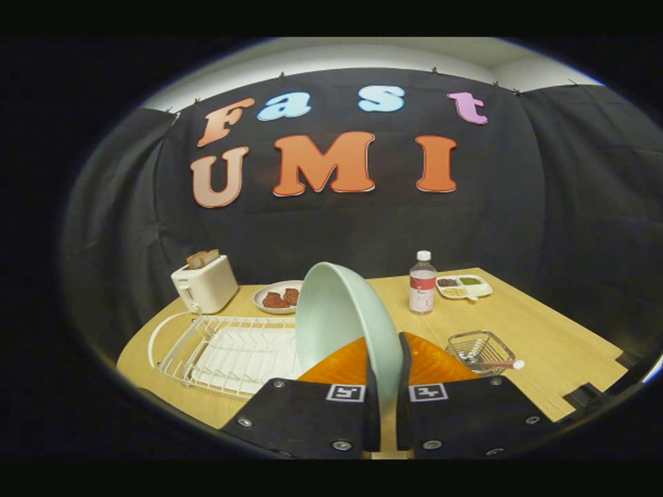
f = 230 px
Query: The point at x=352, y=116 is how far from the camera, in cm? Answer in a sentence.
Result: The camera is 64.5cm from the point at x=352, y=116.
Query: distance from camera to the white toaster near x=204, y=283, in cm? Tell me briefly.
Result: Somewhere near 54.0cm.
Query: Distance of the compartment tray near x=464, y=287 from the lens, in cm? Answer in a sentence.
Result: That's 54.6cm.
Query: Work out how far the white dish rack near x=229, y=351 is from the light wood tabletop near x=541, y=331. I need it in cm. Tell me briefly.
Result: Around 67.0cm.
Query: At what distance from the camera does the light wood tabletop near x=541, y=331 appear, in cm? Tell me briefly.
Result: Roughly 28.6cm from the viewpoint.
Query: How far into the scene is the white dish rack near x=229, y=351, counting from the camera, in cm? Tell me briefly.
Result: About 39.6cm from the camera.
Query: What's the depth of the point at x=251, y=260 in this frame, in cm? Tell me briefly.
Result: Looks like 82.8cm.
